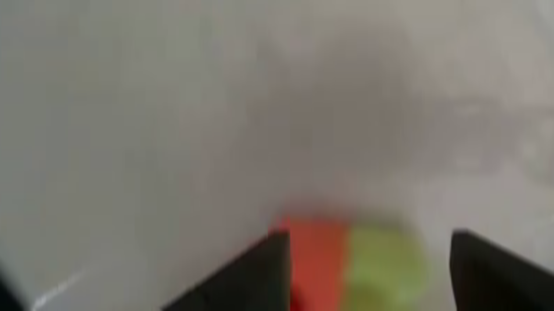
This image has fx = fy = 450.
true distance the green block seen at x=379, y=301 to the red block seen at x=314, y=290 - 2.5 cm
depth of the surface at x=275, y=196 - 18.6 cm
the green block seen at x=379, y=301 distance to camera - 16.0 cm
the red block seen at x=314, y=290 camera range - 15.7 cm
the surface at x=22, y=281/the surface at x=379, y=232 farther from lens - the surface at x=22, y=281
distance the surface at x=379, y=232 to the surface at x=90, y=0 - 14.3 cm
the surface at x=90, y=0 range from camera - 18.5 cm
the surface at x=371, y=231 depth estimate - 17.8 cm
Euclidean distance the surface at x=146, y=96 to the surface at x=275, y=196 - 6.5 cm
